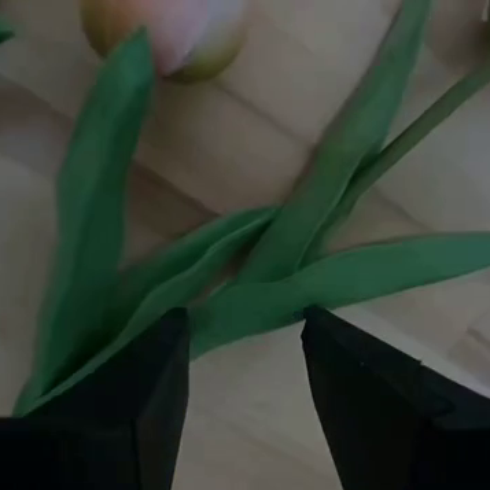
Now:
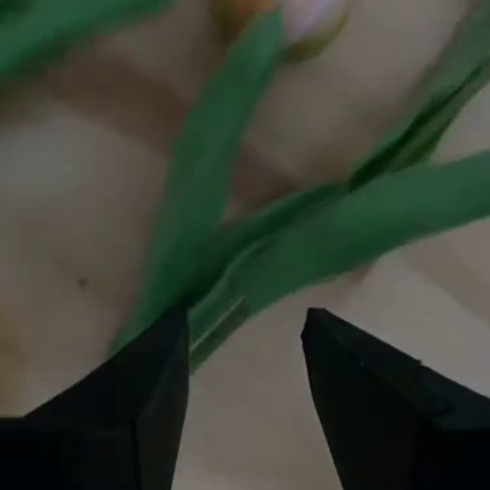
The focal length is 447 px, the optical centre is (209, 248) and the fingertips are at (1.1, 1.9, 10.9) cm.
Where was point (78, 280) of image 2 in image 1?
out of view
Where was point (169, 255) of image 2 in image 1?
[63, 302]
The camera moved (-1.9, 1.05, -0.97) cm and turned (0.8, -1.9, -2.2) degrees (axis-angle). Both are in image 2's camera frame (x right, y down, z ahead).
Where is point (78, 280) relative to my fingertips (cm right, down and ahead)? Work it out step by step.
Match in image 1: out of view, so can't triangulate
Estimated depth ≈ 12.7 cm
Right of the camera = (x - centre x) × depth / focal length = (78 - 209) × 12.7 / 447 = -3.7 cm
Down from the camera = (y - centre y) × depth / focal length = (280 - 248) × 12.7 / 447 = 0.9 cm
From the fingertips = (right, down, depth) - fingertips = (-3.7, 0.9, 12.7) - (1.1, 1.9, 10.9) = (-4.8, -1.0, 1.8) cm
If I closed now, would that point be between the fingertips? no
